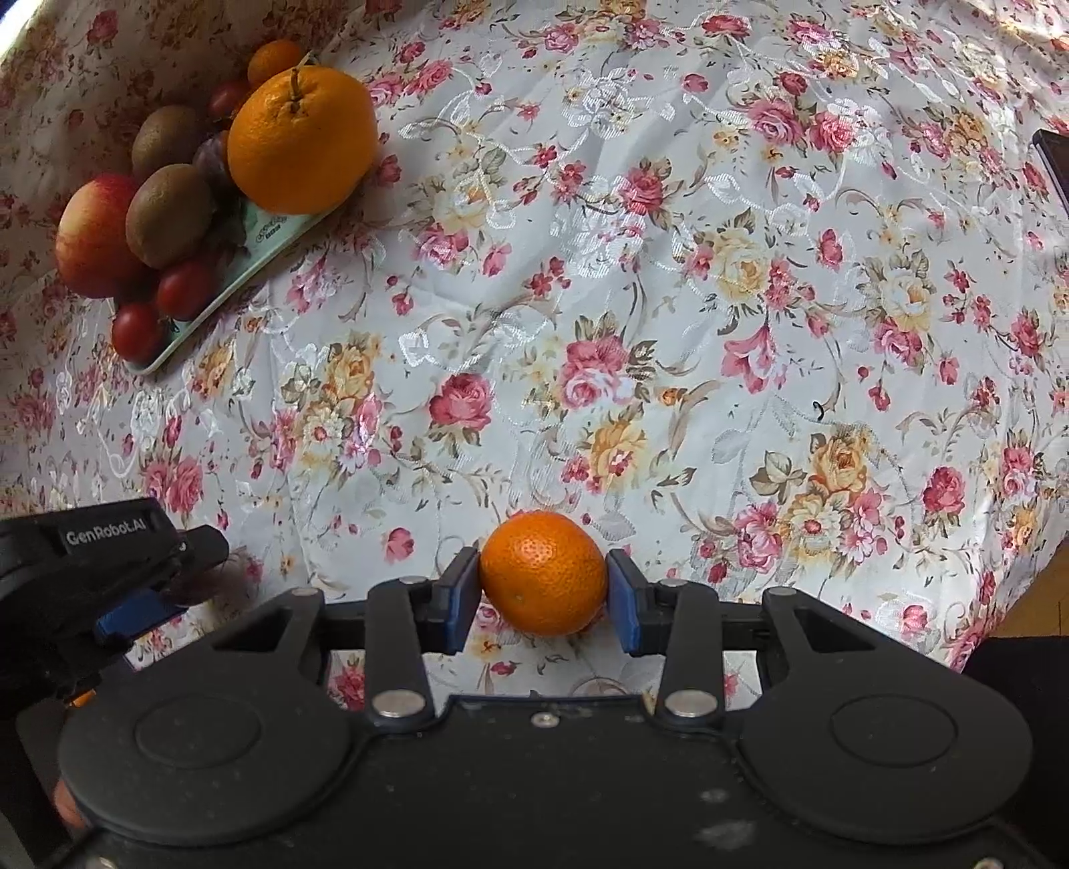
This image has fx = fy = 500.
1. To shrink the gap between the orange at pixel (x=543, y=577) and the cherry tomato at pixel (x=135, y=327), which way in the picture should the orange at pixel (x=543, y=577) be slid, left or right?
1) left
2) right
1
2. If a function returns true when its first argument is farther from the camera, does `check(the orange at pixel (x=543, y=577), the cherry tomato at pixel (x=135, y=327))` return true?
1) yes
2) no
2
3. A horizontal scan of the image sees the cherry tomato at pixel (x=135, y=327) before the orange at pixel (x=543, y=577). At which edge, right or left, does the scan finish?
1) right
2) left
1
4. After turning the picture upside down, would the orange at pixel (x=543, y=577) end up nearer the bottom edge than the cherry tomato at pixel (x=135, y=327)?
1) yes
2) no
2
